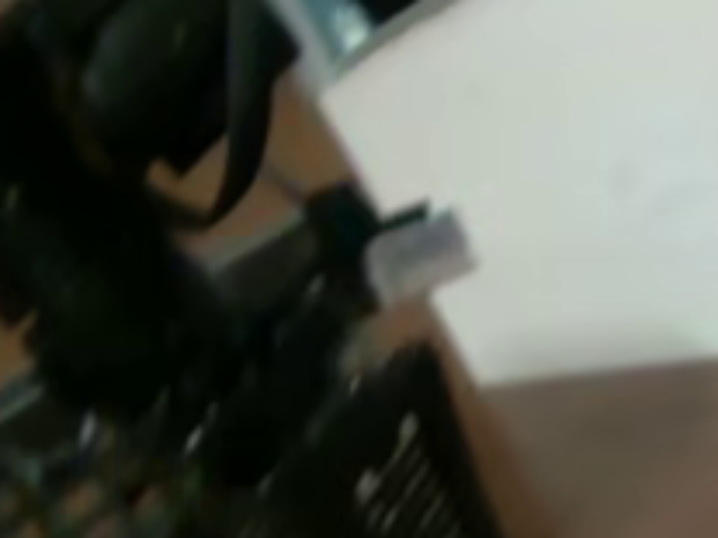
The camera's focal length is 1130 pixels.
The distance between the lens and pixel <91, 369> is 33.3 centimeters.
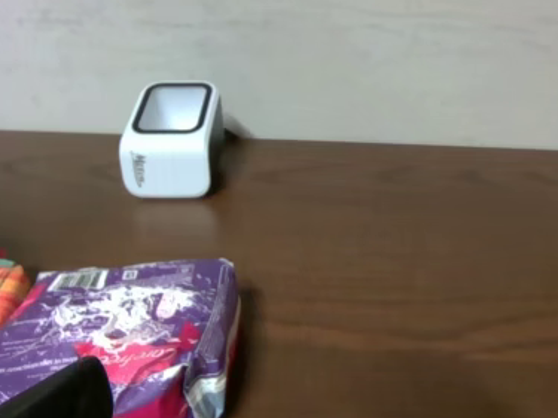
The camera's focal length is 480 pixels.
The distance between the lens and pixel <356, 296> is 36.0 centimeters.
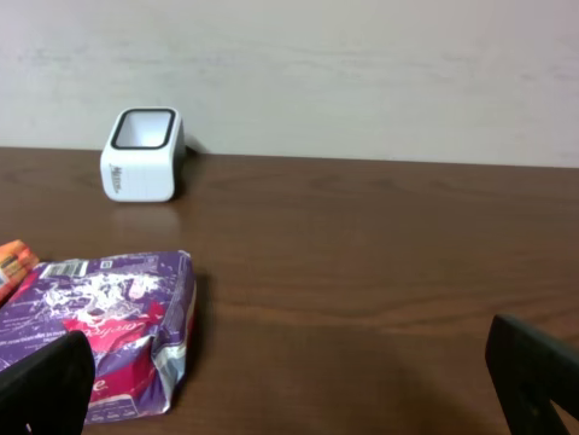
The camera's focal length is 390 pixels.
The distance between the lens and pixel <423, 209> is 47.3 centimeters.
